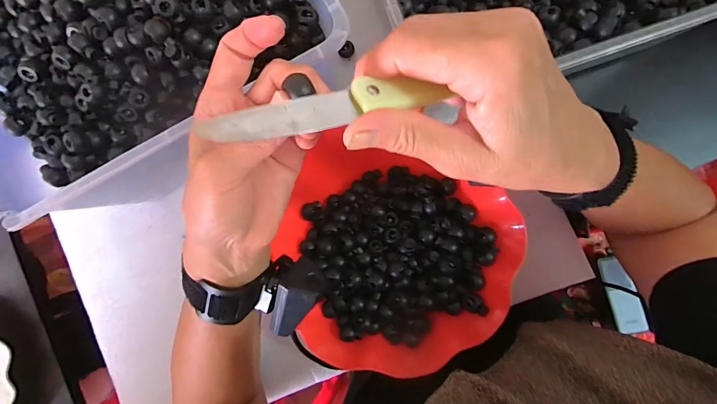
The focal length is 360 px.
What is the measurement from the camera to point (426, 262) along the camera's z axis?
334mm

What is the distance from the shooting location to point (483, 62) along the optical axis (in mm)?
147

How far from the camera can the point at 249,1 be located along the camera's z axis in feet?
0.98

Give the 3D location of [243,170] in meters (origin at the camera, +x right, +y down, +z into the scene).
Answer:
(-0.061, -0.017, 0.195)

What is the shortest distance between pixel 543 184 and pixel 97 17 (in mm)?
339

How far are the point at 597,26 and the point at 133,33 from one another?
0.35 meters

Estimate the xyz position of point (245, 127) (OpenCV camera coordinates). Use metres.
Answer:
(-0.047, -0.031, 0.152)

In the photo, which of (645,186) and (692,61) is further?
(692,61)

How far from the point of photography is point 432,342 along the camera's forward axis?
326 millimetres

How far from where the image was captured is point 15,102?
12.13 inches

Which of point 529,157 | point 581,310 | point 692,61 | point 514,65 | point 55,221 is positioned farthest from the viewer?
point 581,310

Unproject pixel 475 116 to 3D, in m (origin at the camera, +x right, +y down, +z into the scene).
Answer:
(0.053, -0.038, 0.164)

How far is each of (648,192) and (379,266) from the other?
217mm

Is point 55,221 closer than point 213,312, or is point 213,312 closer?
point 213,312

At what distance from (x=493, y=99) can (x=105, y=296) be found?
17.78 inches

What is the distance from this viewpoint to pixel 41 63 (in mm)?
310

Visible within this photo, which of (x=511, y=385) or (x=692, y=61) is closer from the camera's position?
(x=511, y=385)

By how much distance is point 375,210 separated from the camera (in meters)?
0.36

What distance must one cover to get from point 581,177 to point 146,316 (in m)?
0.46

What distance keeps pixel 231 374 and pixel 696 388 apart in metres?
0.32

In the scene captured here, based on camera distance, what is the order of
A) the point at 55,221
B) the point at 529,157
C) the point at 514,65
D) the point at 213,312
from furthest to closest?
the point at 55,221 → the point at 213,312 → the point at 529,157 → the point at 514,65

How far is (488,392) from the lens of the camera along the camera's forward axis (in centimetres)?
28.3

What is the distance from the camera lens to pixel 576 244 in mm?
356
